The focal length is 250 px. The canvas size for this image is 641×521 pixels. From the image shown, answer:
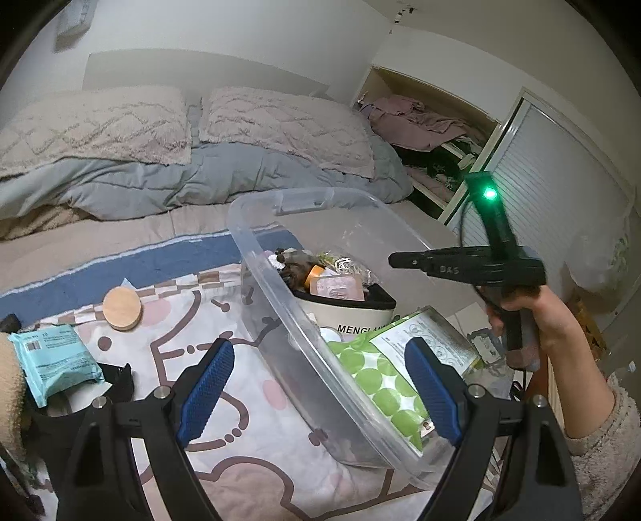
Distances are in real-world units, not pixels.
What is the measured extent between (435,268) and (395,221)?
0.629 feet

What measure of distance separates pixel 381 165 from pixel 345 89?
0.61 m

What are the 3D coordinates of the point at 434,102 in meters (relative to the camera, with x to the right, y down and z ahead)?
(0.654, -0.965, 1.012)

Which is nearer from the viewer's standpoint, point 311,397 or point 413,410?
point 413,410

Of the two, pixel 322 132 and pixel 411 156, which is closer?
pixel 322 132

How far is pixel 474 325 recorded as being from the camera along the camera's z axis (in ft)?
1.79

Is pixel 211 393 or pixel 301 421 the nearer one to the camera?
pixel 211 393

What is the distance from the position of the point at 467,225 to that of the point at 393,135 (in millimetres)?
582

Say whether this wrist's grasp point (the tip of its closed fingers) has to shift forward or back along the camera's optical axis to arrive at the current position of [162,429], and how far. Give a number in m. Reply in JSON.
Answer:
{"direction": "back", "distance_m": 0.080}

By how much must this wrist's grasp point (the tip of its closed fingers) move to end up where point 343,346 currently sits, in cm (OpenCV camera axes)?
(2.5, 3.3, 9.8)

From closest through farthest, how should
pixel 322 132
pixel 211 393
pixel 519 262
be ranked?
pixel 211 393 < pixel 519 262 < pixel 322 132

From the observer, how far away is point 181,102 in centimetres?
50.0

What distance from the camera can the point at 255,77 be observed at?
76.7cm

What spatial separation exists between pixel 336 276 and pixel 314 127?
660 millimetres

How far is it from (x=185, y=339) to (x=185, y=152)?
46.1 cm

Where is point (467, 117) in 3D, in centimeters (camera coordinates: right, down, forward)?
(78.1, -82.5, 91.0)

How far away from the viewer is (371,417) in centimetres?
16.3

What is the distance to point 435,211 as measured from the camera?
1.08 m

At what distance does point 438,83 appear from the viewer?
806mm

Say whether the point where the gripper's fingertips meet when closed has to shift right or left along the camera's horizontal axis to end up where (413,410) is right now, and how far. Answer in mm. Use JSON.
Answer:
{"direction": "right", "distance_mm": 80}

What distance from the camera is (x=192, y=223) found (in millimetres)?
509

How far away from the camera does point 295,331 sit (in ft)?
0.62

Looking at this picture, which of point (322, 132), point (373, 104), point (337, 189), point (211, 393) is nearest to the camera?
point (211, 393)

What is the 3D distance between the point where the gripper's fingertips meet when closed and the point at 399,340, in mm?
130

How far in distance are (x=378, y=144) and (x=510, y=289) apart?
0.98 meters

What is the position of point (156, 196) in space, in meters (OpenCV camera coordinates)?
(-0.376, -0.183, 0.463)

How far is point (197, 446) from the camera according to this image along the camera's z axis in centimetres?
21.9
